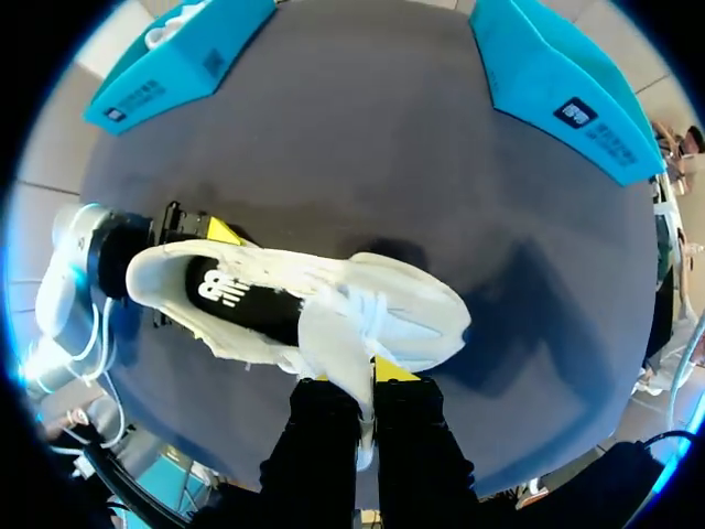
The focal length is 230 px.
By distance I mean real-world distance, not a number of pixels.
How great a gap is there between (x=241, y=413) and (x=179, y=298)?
17.5 centimetres

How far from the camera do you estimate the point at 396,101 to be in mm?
221

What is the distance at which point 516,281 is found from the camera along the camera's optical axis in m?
0.228

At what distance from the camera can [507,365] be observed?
23.0 cm

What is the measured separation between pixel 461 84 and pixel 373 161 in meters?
0.186

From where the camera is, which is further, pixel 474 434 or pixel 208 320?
pixel 474 434

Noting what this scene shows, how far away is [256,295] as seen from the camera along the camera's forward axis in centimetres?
18.8

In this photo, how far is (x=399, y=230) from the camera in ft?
0.739

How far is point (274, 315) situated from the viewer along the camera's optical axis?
19.0 cm

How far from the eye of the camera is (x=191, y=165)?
219 mm

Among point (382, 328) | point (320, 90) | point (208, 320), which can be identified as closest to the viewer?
point (382, 328)

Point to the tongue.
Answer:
(347, 354)

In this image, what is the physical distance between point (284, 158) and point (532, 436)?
0.538 m

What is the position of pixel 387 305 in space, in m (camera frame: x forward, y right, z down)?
(0.141, 0.012, 0.021)

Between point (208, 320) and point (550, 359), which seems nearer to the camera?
point (208, 320)

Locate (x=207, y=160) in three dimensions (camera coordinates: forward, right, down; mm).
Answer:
(219, -205, -142)

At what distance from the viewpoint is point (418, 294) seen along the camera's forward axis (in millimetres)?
159

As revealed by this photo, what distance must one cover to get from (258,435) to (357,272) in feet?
0.903
